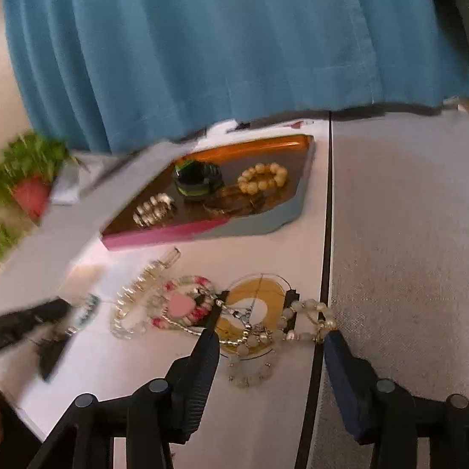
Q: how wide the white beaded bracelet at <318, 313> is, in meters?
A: 0.032 m.
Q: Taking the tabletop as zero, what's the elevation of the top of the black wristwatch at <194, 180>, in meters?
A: 0.037 m.
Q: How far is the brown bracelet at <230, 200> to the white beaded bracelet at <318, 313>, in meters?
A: 0.168 m.
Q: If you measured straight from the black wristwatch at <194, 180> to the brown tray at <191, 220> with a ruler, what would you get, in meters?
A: 0.069 m.
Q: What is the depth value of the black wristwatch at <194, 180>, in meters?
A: 0.297 m.
